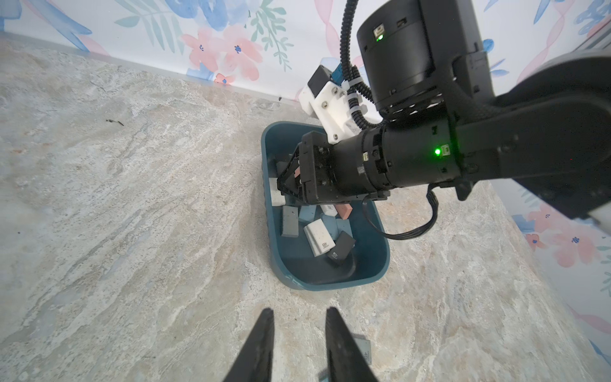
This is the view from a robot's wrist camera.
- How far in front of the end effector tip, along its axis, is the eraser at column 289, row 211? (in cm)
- 21.8 cm from the fingertips.
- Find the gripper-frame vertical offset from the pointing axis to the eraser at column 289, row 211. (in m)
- Move the gripper 0.082 m down.
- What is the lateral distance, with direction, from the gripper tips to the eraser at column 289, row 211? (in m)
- 0.017 m left, approximately.
